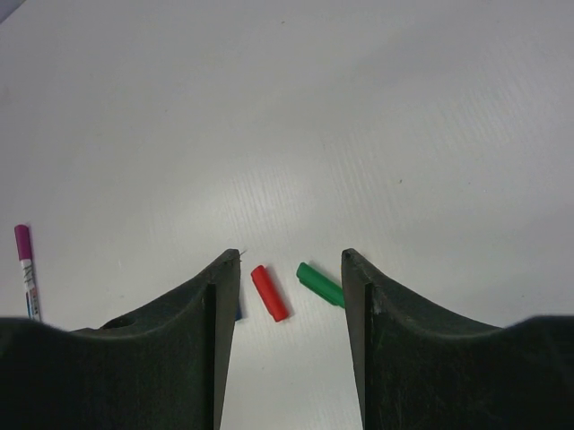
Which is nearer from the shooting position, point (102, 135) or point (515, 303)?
point (515, 303)

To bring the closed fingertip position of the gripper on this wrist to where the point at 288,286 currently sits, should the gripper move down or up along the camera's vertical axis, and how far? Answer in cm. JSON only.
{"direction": "down", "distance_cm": 3.3}

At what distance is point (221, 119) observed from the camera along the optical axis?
30.0cm

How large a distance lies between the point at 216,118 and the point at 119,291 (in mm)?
186

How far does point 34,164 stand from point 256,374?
0.37 m

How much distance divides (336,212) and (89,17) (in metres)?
0.38

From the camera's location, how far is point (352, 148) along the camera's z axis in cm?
24.7

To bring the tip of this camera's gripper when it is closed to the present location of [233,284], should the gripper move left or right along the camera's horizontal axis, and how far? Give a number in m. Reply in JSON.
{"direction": "left", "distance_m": 0.021}

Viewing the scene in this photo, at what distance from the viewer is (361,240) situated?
0.782ft

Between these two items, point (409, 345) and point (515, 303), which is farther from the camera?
point (515, 303)

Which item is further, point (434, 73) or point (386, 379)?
point (434, 73)

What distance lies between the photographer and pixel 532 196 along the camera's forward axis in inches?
7.82

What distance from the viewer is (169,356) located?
65 mm

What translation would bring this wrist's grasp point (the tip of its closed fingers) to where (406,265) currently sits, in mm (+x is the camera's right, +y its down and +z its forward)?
(74, 13, 75)

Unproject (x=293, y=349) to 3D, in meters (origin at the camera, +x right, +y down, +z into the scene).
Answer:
(0.001, 0.093, 0.252)

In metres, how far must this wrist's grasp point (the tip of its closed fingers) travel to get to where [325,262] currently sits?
0.10

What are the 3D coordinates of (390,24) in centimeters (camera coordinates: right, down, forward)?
(6.8, -13.7, 24.4)

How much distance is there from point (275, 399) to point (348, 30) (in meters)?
0.28

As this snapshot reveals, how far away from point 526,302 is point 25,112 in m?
0.55

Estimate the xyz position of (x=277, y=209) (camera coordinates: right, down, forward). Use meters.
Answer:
(-0.012, -0.008, 0.268)

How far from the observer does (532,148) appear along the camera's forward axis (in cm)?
20.1

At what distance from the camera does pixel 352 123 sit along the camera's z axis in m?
0.25

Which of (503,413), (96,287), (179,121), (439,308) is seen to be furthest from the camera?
(96,287)

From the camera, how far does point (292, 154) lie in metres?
0.27

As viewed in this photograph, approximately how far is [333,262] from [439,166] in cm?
9.3

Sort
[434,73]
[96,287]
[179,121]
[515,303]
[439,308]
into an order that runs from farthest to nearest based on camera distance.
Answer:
[96,287]
[179,121]
[434,73]
[515,303]
[439,308]

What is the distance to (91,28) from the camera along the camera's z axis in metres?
0.39
